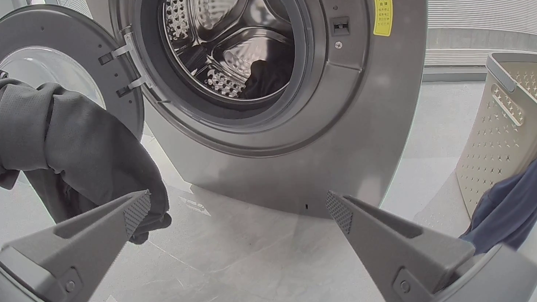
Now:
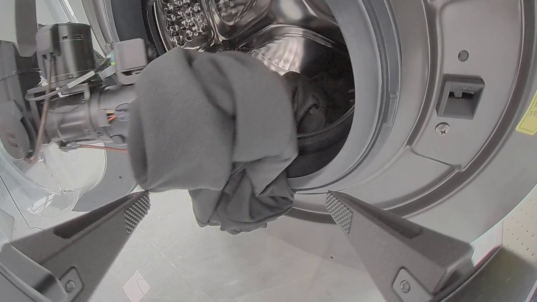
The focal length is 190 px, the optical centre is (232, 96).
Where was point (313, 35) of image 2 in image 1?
[274, 34]
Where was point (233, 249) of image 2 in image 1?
[218, 222]
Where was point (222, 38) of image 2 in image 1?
[201, 41]
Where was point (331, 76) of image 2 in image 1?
[288, 62]
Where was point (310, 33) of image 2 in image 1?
[272, 33]
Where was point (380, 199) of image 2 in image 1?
[324, 109]
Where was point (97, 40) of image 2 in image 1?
[111, 27]
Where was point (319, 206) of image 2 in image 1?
[288, 134]
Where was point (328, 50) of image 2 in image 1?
[285, 46]
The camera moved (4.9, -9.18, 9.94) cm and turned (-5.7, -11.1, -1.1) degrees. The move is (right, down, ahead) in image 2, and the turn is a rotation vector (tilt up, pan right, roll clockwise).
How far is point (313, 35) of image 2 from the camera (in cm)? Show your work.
Same point in image 1: (274, 34)
Lens distortion: too large to triangulate
Estimated depth ≈ 35.9 cm
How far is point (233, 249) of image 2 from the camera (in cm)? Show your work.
Same point in image 1: (218, 222)
Lens distortion: too large to triangulate
Estimated depth ≈ 42.7 cm
